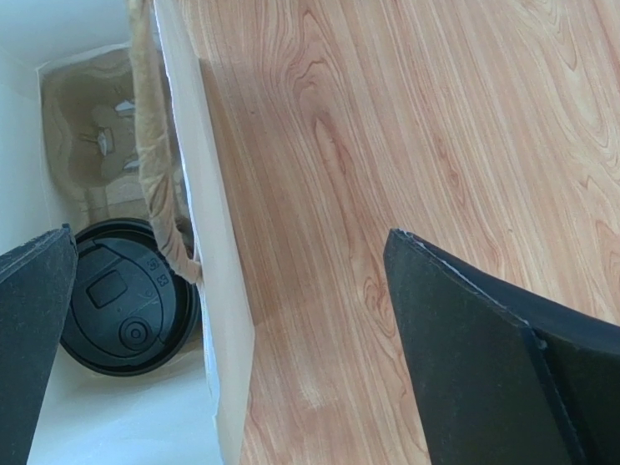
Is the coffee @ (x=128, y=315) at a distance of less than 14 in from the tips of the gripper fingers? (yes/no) Yes
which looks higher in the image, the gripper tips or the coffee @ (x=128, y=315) The gripper tips
